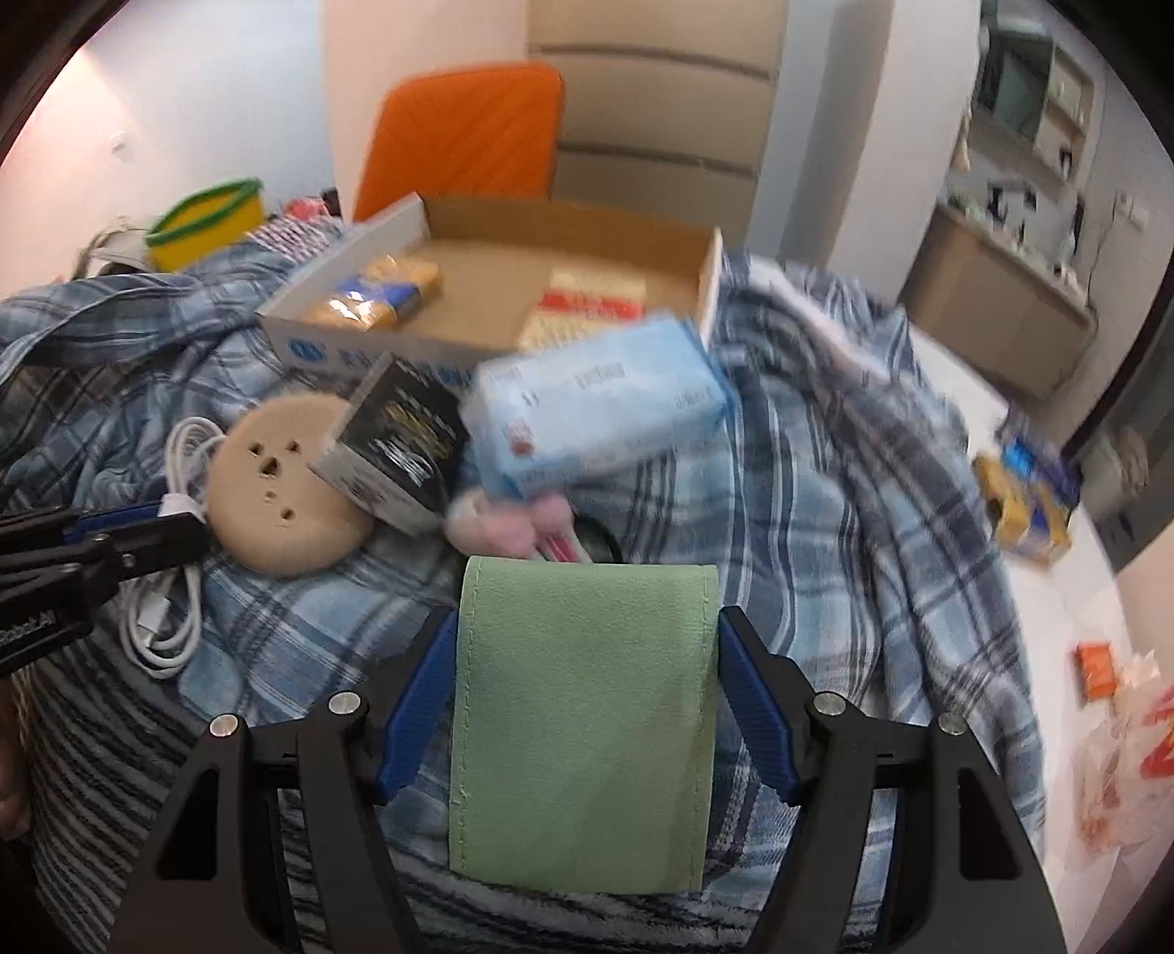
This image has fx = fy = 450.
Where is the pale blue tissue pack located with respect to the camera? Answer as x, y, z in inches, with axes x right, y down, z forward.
(-0.3, -0.9, 5.1)
